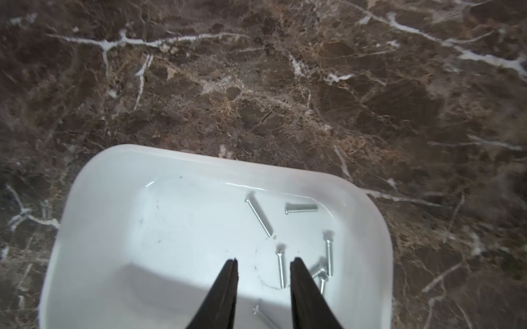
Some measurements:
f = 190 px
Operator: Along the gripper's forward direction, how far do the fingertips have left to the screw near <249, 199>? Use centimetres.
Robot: About 10.0 centimeters, forward only.
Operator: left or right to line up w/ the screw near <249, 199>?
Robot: Easy: left.
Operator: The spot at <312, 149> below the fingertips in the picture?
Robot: No.
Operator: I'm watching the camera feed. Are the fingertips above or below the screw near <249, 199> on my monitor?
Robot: The fingertips appear below the screw near <249, 199> in the picture.
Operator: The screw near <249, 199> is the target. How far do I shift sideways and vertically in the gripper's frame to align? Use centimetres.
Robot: It's 1.4 centimeters left and 3.1 centimeters down in the gripper's frame.
